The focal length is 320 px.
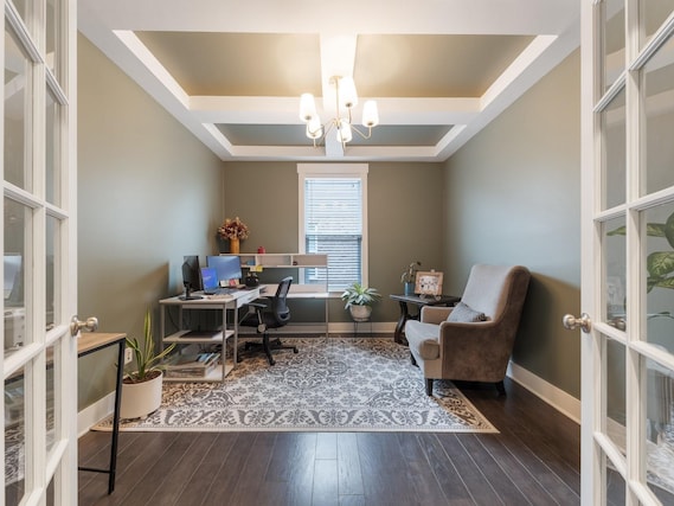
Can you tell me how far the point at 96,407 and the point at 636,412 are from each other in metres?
2.73

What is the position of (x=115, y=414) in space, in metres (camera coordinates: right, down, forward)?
(-1.08, 0.78, 1.55)

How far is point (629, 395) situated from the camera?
0.79m

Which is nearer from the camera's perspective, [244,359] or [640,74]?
[640,74]

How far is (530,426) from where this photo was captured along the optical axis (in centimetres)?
212

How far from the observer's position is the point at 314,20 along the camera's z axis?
1.85 meters

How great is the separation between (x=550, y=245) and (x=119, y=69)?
342 centimetres

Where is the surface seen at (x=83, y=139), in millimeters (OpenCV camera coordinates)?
(-1569, -704, 1972)

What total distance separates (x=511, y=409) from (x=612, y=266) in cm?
189

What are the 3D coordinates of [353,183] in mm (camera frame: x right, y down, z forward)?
(238, -1005, 4616)

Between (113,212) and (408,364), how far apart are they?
2868 mm

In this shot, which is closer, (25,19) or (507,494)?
(25,19)

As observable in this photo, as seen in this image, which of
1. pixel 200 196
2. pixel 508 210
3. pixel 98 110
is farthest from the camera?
pixel 200 196

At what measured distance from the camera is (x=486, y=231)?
341cm

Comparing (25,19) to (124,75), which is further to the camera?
(124,75)

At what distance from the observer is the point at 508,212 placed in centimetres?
297

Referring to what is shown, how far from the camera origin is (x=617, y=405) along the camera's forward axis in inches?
33.4

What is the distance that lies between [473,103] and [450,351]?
227 centimetres

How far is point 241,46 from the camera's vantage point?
2.28 m

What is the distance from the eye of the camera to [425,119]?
3145mm

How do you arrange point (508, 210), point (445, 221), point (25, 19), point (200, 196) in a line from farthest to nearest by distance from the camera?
point (445, 221) > point (200, 196) > point (508, 210) > point (25, 19)

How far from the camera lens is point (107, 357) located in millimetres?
2219

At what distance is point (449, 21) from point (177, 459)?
2900mm
